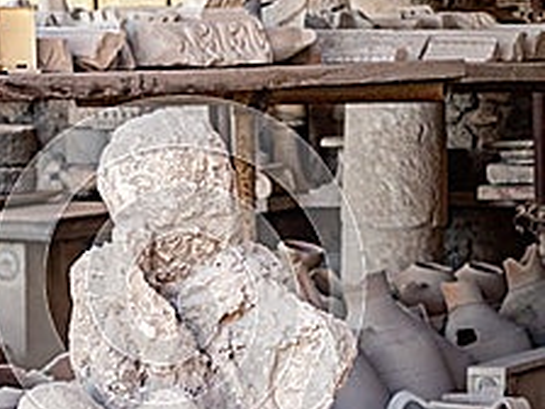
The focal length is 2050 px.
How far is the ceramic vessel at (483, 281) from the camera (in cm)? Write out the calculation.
Edges: (459, 268), (503, 300)
True size: about 14.4 cm
Size in pixels = sqrt((503 - 459)^2 + (300 - 268)^2) = 54 px
Distance = focal length * true size / size in pixels = 2050 * 14.4 / 54 = 546.7 cm
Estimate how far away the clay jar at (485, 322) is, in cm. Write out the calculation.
Edges: (443, 282), (519, 353)
True size: about 25.2 cm
Size in pixels = sqrt((519 - 443)^2 + (353 - 282)^2) = 104 px
Distance = focal length * true size / size in pixels = 2050 * 25.2 / 104 = 496.7 cm
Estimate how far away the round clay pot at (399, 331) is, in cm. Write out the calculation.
Edges: (366, 274), (446, 393)
True size: about 32.4 cm
Size in pixels = sqrt((446 - 366)^2 + (393 - 274)^2) = 143 px
Distance = focal length * true size / size in pixels = 2050 * 32.4 / 143 = 464.5 cm
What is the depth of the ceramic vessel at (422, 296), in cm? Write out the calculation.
Edges: (388, 275), (453, 275)
True size: about 17.3 cm
Size in pixels = 453 - 388 = 65 px
Distance = focal length * true size / size in pixels = 2050 * 17.3 / 65 = 545.6 cm
